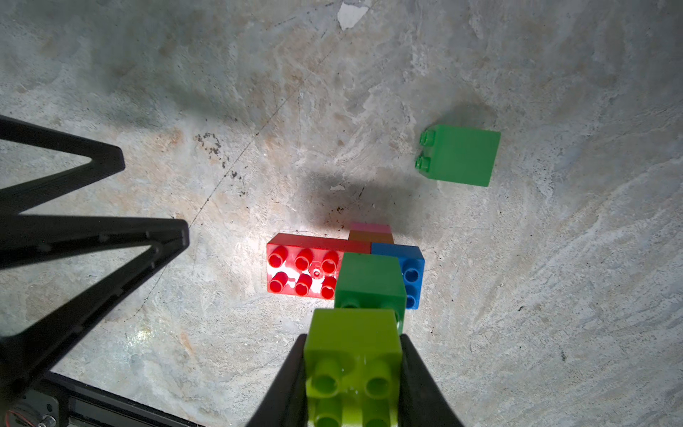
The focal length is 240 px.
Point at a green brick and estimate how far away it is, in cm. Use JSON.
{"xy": [352, 349], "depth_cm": 7.4}
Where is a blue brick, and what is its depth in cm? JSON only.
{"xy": [411, 260], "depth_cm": 14.0}
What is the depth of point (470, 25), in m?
0.162
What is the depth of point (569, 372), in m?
0.214
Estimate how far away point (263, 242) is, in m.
0.209
